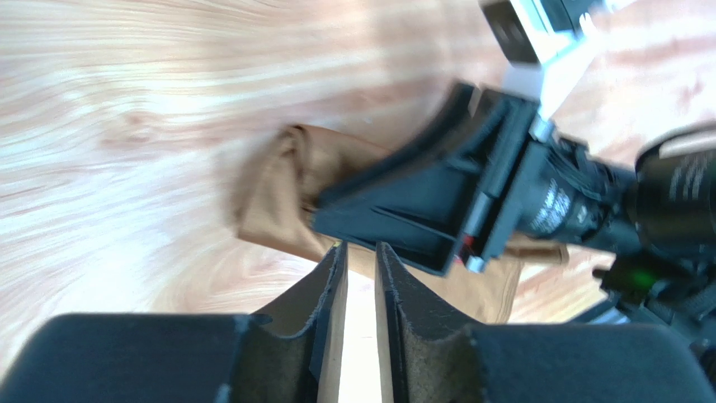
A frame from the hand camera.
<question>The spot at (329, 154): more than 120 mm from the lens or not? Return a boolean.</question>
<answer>True</answer>
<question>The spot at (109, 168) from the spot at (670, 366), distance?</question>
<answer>244 mm.</answer>
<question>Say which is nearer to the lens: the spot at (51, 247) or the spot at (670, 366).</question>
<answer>The spot at (670, 366).</answer>
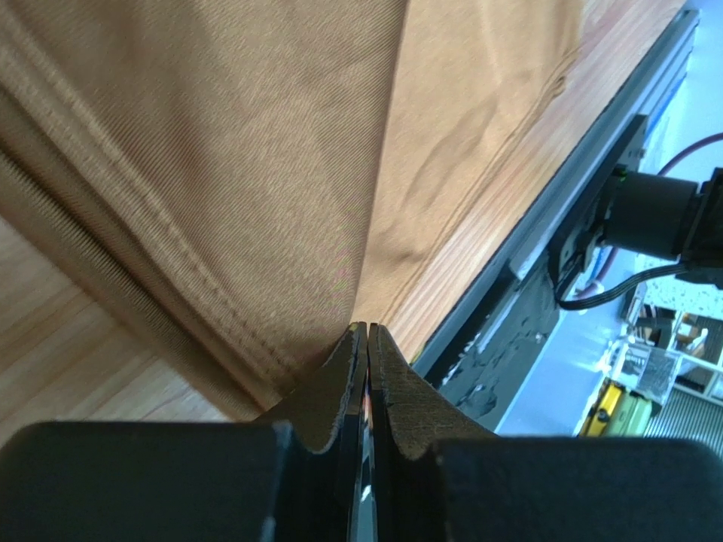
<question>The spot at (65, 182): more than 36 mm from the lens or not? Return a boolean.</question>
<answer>True</answer>
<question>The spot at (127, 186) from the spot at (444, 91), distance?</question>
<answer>122 mm.</answer>
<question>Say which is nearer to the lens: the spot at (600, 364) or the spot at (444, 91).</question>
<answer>The spot at (444, 91).</answer>
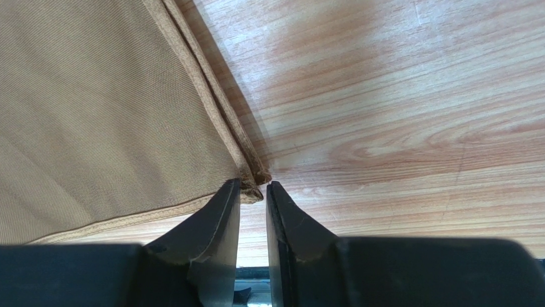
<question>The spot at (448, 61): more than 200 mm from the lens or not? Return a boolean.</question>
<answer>False</answer>
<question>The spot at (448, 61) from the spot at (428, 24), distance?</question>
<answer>15 mm.</answer>
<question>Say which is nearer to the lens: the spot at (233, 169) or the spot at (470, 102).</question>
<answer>The spot at (470, 102).</answer>
